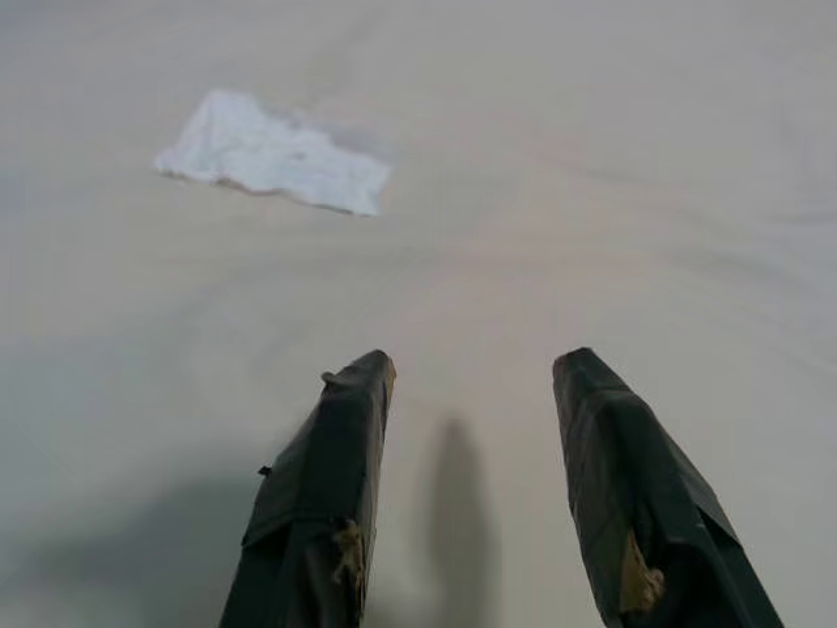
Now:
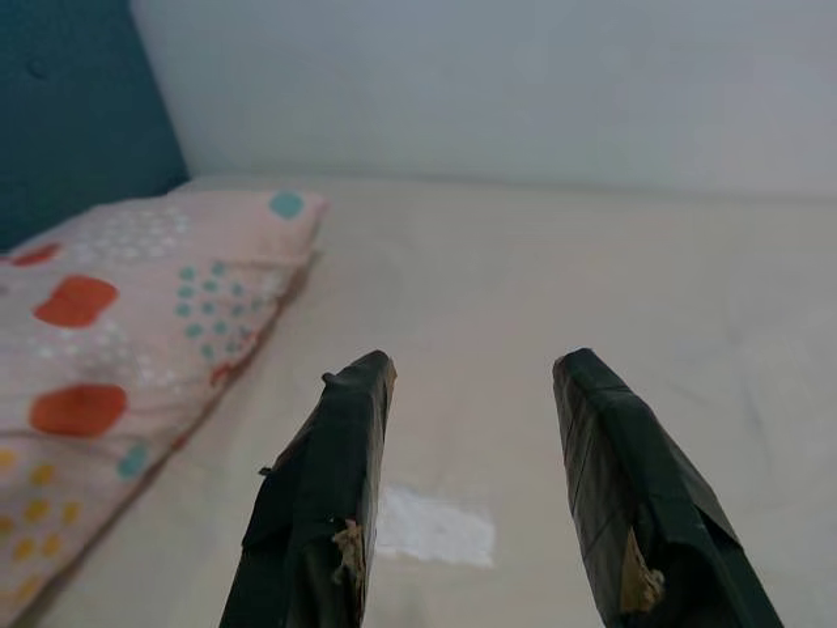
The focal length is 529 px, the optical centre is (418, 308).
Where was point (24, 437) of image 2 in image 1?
out of view
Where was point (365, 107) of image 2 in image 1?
out of view
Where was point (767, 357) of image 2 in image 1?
[803, 65]
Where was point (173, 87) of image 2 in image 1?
out of view
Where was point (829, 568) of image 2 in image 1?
out of view
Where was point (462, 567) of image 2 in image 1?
[325, 200]
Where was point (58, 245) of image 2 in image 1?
out of view
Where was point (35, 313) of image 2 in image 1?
out of view
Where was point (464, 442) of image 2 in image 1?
[364, 68]
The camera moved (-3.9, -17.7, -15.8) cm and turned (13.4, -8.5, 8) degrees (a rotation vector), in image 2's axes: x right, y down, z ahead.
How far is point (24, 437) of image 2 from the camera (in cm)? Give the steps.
Match in image 1: out of view, so can't triangulate
Depth ≈ 36.8 cm
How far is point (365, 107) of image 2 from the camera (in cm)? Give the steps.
Match in image 1: out of view, so can't triangulate
Depth ≈ 86.4 cm
